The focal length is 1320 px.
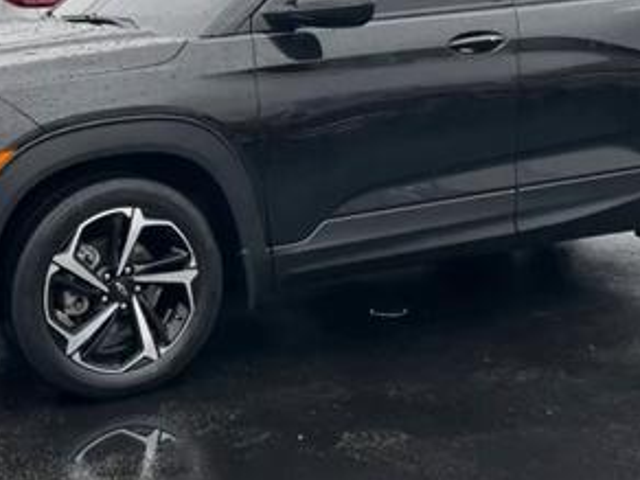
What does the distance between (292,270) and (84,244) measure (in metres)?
0.80

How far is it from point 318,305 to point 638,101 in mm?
1674

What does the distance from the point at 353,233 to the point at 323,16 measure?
835mm

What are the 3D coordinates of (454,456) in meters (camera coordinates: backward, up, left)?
(-4.20, -0.68, -0.42)

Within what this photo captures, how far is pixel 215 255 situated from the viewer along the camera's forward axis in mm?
4800

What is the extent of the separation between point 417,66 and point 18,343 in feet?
6.02

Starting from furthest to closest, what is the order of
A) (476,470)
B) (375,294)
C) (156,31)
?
1. (375,294)
2. (156,31)
3. (476,470)

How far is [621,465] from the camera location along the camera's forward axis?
4124mm

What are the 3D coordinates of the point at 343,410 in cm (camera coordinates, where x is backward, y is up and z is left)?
(-463, -59, -8)

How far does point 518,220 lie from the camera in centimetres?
538

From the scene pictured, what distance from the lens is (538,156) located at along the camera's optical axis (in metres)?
5.42

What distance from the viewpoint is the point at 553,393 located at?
15.8 feet

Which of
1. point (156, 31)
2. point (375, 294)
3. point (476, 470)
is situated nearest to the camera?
point (476, 470)

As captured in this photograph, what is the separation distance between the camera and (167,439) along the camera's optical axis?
4.37m

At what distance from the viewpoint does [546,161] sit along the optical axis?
5441 millimetres

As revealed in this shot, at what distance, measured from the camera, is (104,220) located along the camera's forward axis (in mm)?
4615

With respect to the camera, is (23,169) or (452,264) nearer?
(23,169)

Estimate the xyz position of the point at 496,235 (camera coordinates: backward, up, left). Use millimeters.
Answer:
(-5329, 19, -710)

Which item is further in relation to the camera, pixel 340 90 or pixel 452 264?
pixel 452 264

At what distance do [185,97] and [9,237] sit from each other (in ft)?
2.56

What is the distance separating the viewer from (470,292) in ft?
20.3

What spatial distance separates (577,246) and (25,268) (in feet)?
11.7
